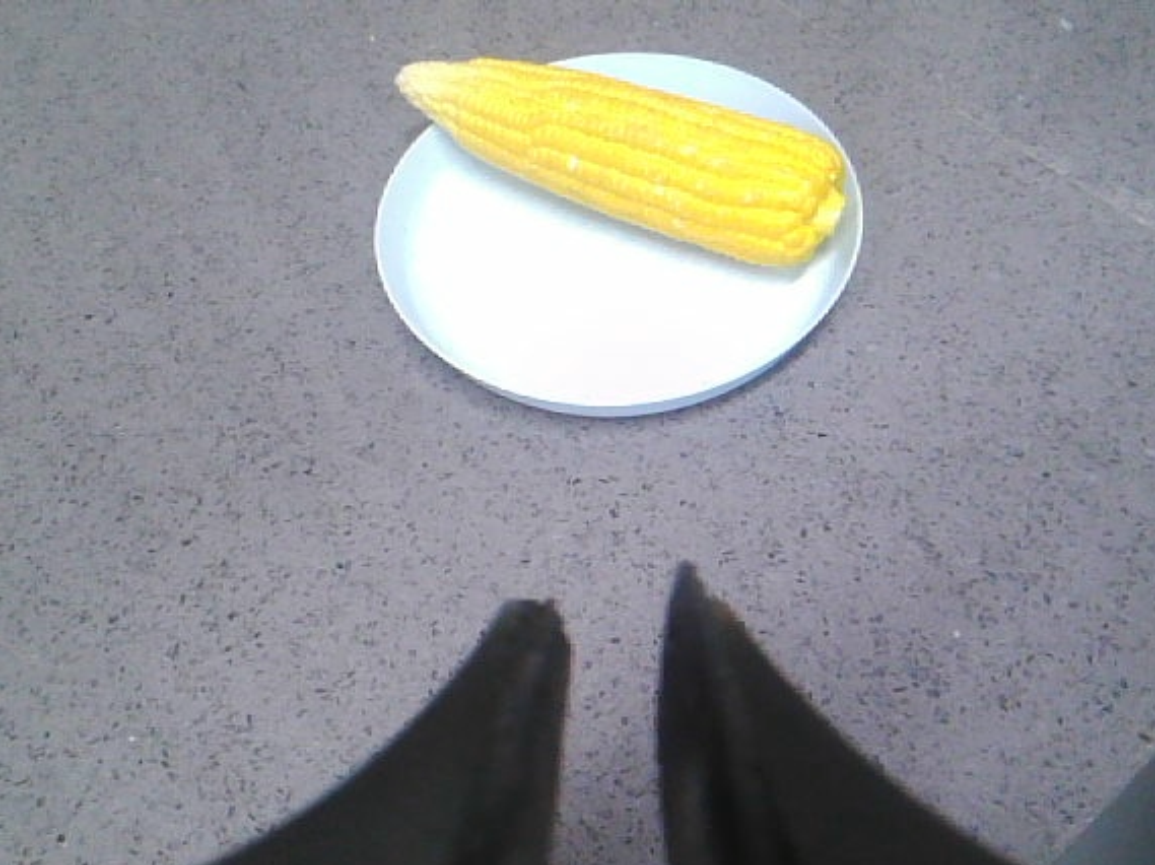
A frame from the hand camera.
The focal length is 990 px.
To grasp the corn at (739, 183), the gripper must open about 2 in.
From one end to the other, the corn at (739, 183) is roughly 7 in.
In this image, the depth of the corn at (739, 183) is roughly 14 in.
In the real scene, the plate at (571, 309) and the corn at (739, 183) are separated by 3 in, point to point.
